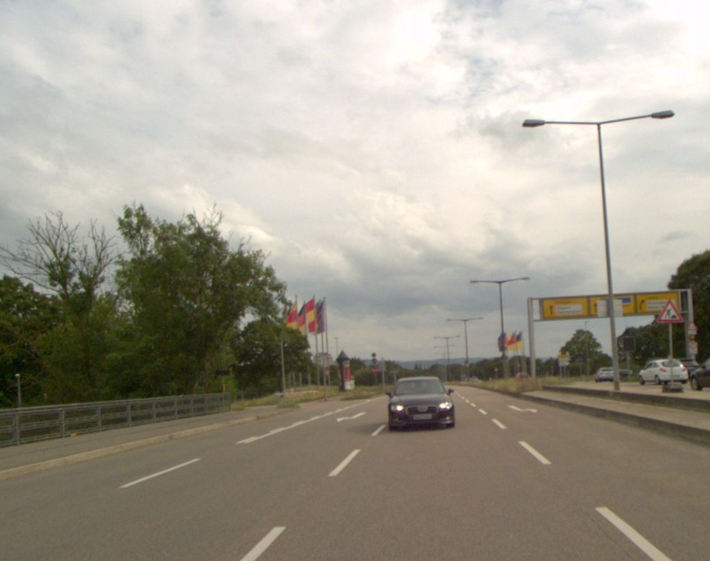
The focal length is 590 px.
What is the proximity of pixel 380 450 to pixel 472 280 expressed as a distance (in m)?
45.5

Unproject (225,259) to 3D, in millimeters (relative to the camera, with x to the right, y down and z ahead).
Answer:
(-6114, -860, 30901)

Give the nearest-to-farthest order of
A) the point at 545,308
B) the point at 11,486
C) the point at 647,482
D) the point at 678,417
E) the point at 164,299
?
the point at 647,482 → the point at 11,486 → the point at 678,417 → the point at 164,299 → the point at 545,308

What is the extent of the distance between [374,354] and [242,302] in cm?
3232

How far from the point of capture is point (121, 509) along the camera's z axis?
828 cm

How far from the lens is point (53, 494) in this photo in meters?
10.2

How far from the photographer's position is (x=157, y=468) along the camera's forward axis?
12317 millimetres

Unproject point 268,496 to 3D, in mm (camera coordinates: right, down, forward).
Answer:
(-1190, 3056, 8289)

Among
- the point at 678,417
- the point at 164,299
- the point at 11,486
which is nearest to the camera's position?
the point at 11,486

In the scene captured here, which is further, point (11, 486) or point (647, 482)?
point (11, 486)

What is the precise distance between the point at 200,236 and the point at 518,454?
22224 millimetres

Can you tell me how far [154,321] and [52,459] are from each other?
55.7ft

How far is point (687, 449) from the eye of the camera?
9917mm

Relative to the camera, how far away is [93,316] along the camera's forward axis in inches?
1281

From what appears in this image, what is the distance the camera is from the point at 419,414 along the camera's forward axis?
1471 centimetres

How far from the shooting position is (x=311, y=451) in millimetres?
13143

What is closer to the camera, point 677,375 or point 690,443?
point 690,443

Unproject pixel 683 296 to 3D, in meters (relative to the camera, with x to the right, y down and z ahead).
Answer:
(31.31, 1.37, 53.00)

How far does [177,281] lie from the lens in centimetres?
2873

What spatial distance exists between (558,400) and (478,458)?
48.5 ft

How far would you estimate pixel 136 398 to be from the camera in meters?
28.8

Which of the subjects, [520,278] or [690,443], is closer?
[690,443]

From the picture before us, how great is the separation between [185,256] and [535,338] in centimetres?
2701
